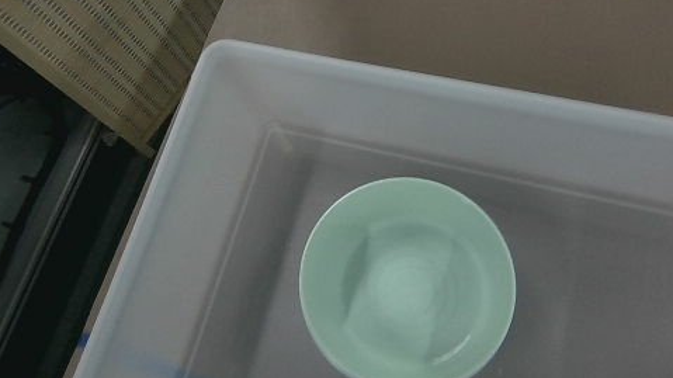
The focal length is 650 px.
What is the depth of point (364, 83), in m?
0.368
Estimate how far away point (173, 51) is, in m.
1.363
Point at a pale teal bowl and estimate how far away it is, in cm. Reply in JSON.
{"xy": [406, 274], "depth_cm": 40.5}
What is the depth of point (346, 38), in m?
0.489
